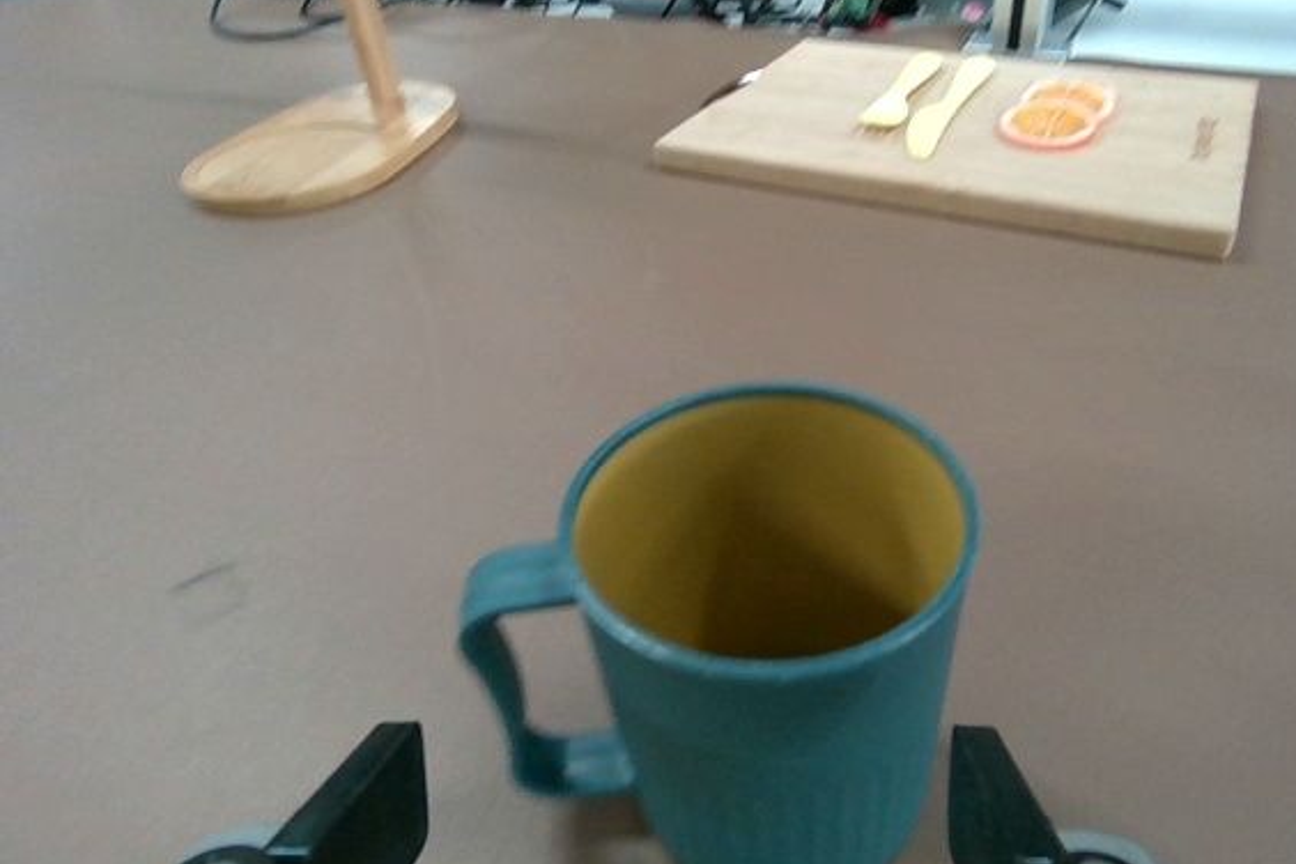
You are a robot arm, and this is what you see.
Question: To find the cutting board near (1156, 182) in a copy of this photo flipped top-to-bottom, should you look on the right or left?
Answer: right

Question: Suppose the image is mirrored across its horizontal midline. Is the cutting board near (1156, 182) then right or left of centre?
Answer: right

